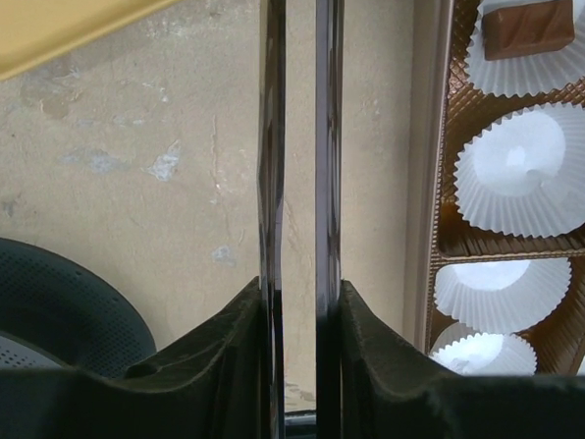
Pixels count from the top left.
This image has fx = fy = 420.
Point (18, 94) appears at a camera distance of 0.23 m.
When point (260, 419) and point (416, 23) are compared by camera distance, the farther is point (416, 23).
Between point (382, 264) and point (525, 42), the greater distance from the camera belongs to point (382, 264).
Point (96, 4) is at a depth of 0.19 m.
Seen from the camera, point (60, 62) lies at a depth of 0.22 m.
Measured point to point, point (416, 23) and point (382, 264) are 0.15 m apart.
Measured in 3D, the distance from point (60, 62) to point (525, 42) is 0.22 m.
